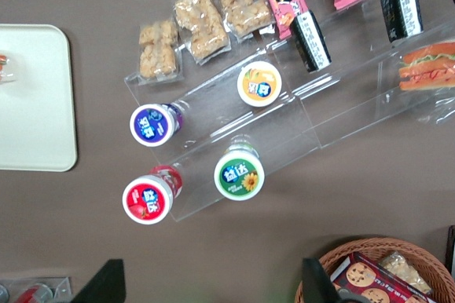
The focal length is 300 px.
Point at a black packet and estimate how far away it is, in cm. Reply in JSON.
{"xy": [306, 29], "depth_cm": 38.3}
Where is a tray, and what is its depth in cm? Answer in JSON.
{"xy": [28, 110], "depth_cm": 56.6}
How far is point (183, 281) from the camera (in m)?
0.62
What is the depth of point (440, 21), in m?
0.50
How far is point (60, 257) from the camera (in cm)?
62.0
